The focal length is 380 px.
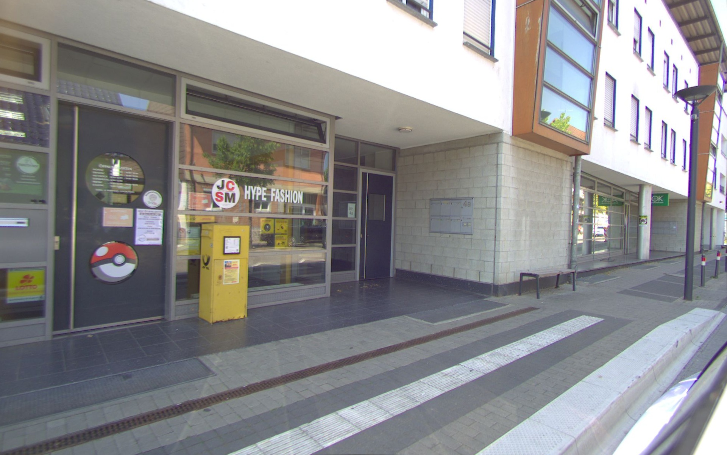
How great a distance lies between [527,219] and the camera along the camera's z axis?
768 centimetres

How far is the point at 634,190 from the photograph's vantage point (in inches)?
694

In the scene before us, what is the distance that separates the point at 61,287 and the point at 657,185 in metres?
19.6

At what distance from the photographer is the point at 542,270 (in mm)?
7412

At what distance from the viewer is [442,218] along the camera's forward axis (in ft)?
26.5

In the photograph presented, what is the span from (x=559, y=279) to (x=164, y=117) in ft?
27.1

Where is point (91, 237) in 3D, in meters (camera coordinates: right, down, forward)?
(-3.02, 0.16, 4.24)

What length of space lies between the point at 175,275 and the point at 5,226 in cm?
168

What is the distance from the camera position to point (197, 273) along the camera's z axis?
4930mm

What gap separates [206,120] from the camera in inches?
196

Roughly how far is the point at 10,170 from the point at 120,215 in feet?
3.50

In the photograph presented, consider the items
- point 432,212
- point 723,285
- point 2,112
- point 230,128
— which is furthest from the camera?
point 723,285

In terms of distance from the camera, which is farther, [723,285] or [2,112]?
[723,285]

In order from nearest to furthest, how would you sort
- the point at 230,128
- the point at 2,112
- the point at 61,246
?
the point at 61,246, the point at 230,128, the point at 2,112

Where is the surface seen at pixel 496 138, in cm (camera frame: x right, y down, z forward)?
(264, -156, 718)

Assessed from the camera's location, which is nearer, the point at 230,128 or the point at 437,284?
the point at 230,128

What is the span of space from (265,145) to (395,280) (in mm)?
4058

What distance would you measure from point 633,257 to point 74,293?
56.5 ft

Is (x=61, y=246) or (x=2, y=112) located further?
(x=2, y=112)

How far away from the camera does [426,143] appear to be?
8475 millimetres

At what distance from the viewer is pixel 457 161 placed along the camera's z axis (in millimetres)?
7812

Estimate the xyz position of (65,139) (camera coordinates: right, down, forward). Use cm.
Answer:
(-318, -88, 408)

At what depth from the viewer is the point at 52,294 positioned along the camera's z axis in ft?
12.8
